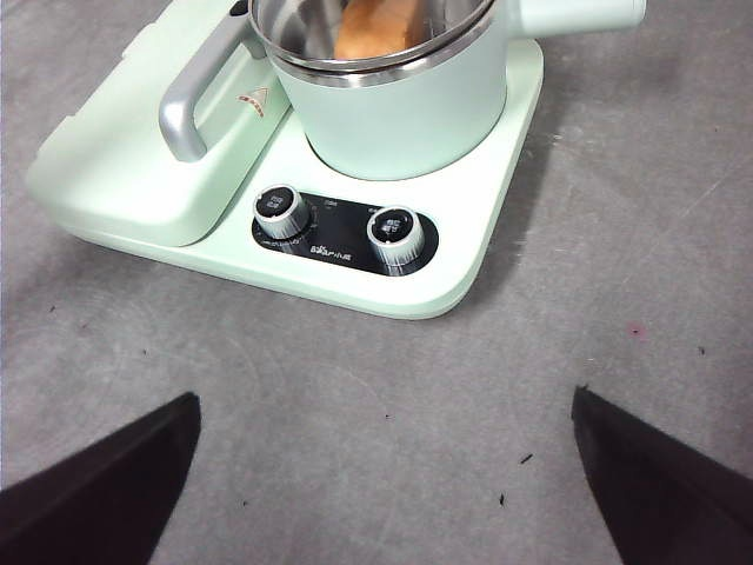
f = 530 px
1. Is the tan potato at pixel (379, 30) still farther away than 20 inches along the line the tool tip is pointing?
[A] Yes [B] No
B
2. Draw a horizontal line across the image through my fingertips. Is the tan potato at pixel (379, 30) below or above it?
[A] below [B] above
B
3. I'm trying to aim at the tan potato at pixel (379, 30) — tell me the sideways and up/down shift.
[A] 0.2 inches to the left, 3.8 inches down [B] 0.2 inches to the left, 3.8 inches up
B
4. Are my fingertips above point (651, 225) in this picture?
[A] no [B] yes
A
